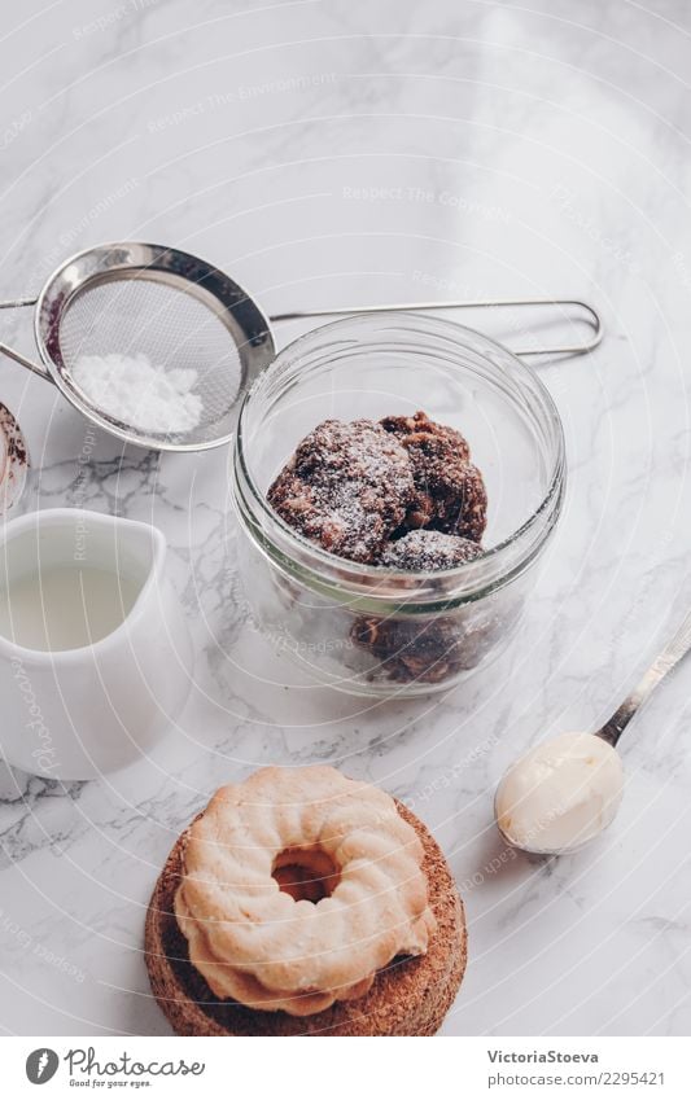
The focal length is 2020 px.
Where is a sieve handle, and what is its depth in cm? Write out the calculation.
Position in the image: (480, 306)
Opposite edges: (275, 314), (602, 324)
Size in pixels = √((602 − 275)² + (324 − 314)²) = 327 px
True size ≈ 12.3 cm
Distance = focal length × true size / size in pixels = 2020 × 12.3 / 327 = 76.0 cm
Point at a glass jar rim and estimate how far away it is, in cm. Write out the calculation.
Position in the image: (384, 573)
Opposite edges: (236, 480), (563, 482)
Size in pixels = √((563 − 236)² + (482 − 480)²) = 327 px
True size ≈ 10.1 cm
Distance = focal length × true size / size in pixels = 2020 × 10.1 / 327 = 62.4 cm
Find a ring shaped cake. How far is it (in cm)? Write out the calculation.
Position in the image: (266, 905)
Opposite edges: (186, 936), (419, 840)
Size in pixels = √((419 − 186)² + (936 − 840)²) = 252 px
True size ≈ 7.6 cm
Distance = focal length × true size / size in pixels = 2020 × 7.6 / 252 = 60.9 cm
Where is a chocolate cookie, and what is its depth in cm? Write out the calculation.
Position in the image: (346, 489)
Opposite edges: (305, 535), (393, 437)
Size in pixels = √((393 − 305)² + (535 − 437)²) = 132 px
True size ≈ 4.2 cm
Distance = focal length × true size / size in pixels = 2020 × 4.2 / 132 = 64.3 cm
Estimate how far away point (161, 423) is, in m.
0.720
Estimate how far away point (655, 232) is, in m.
0.786
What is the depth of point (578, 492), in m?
0.732
